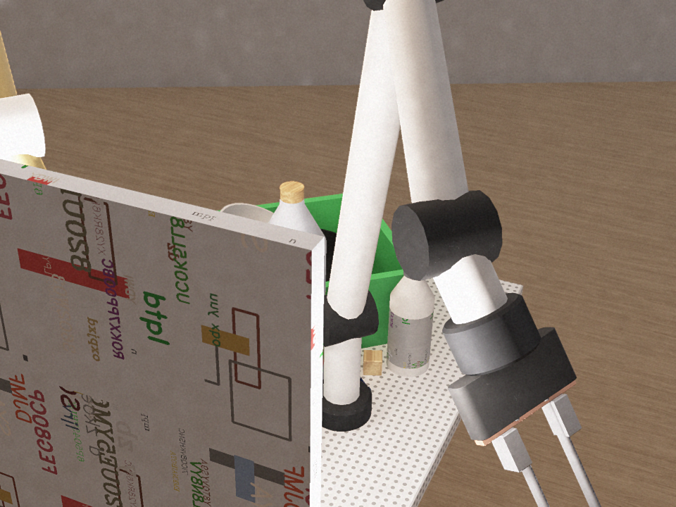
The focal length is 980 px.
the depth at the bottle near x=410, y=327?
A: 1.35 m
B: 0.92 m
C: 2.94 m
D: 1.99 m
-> A
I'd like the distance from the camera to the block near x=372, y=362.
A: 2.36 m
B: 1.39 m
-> B
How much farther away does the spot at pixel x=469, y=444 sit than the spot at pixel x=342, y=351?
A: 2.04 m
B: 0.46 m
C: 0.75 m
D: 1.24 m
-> D
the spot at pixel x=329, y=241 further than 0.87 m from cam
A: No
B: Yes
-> B
